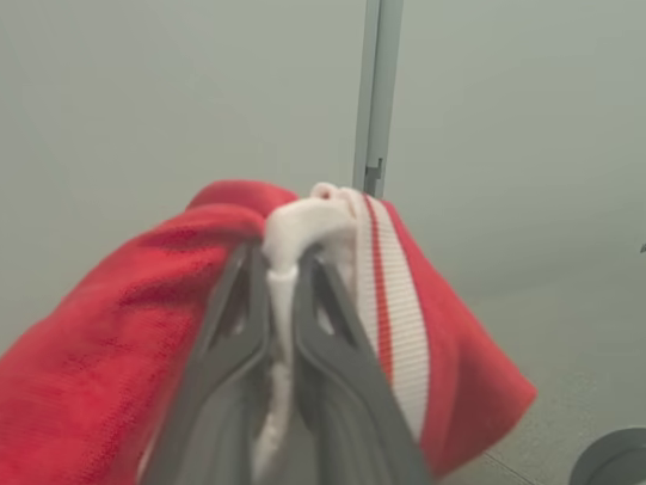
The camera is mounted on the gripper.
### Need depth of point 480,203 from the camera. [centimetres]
114.9 centimetres

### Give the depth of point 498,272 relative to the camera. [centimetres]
125.1 centimetres

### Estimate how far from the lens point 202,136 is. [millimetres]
742 millimetres

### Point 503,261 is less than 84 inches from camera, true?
yes

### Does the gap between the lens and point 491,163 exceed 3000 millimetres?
no

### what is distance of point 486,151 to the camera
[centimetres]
110.9 centimetres

